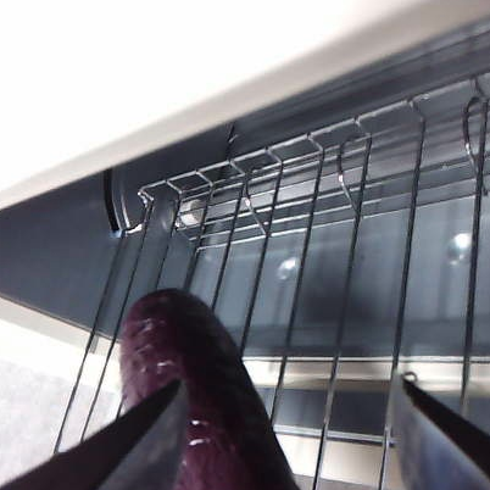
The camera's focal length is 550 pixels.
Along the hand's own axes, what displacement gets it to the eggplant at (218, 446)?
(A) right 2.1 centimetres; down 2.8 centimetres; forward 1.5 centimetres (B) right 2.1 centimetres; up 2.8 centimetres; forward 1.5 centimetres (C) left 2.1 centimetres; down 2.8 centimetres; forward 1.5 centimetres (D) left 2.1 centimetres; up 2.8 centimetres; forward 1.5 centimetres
(C)
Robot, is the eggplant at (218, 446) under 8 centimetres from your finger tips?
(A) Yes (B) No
(A)
